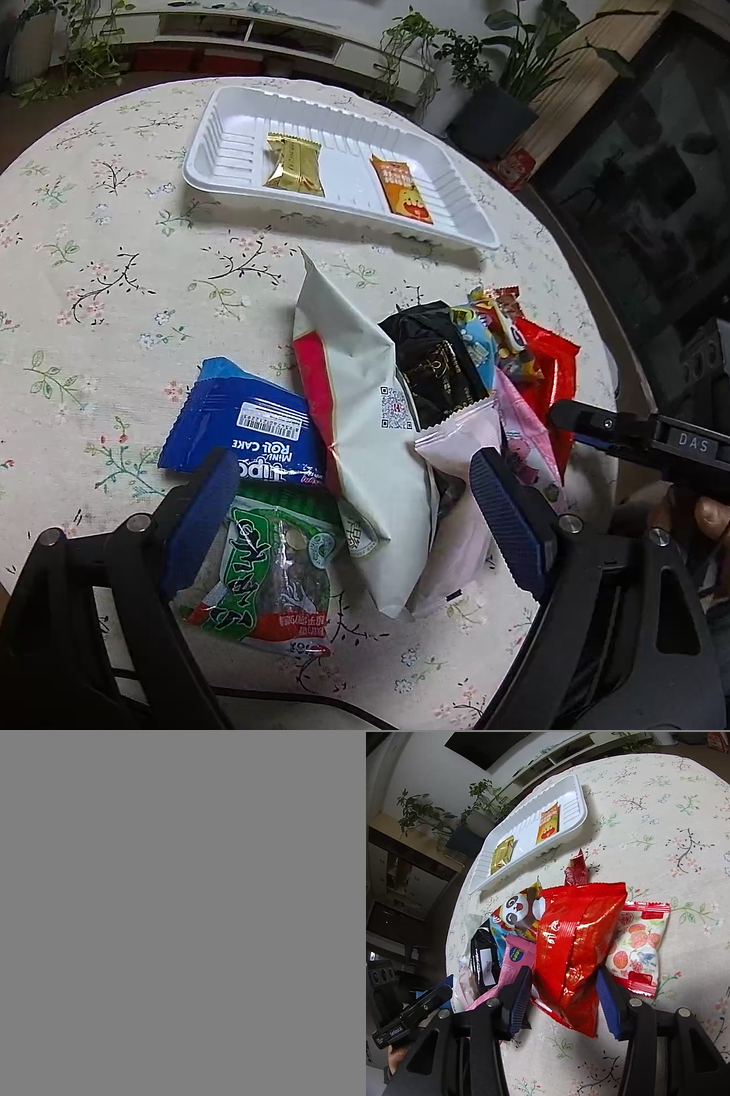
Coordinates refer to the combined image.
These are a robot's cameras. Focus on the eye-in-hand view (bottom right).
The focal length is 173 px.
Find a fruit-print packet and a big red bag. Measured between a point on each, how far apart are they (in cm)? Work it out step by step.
Fruit-print packet: pixel (640, 948), depth ≈ 10.0 cm
Big red bag: pixel (579, 942), depth ≈ 10.0 cm
Gap across the image ≈ 4.0 cm
Depth gap = 10.0 - 10.0 = 0.0 cm
Distance = sqrt(gap across the image^2 + depth gap^2) = sqrt(4.0^2 + 0.0^2) = 4.0 cm
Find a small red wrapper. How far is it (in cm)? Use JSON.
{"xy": [576, 869], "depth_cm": 14.6}
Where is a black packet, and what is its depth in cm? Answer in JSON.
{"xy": [483, 956], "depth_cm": 15.4}
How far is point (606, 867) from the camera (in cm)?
15.4
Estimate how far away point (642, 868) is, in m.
0.130
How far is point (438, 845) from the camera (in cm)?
197.3
